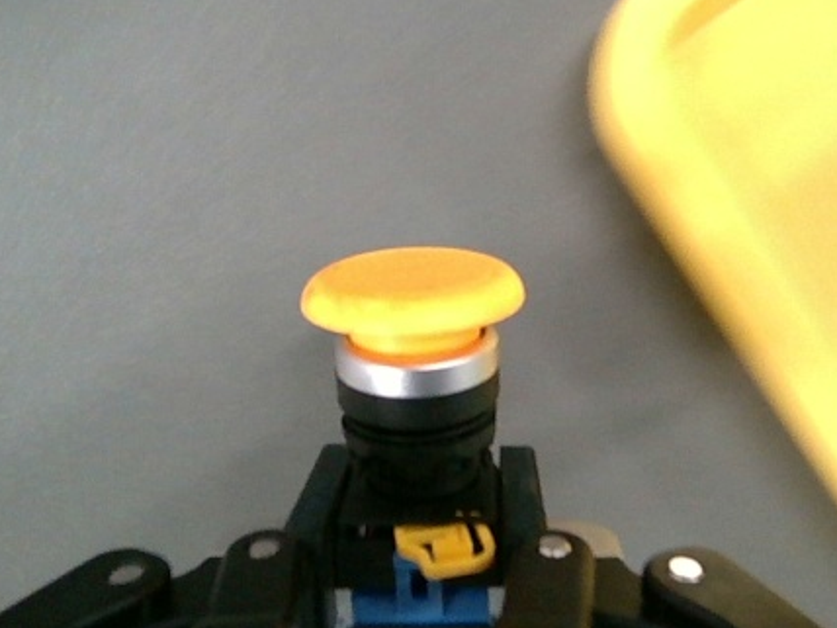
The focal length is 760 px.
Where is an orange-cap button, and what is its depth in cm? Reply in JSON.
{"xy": [401, 300], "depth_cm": 12.8}
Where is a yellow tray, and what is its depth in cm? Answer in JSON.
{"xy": [836, 89], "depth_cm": 22.6}
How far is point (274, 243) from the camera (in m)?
0.246
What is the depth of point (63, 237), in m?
0.247
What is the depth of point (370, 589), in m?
0.132
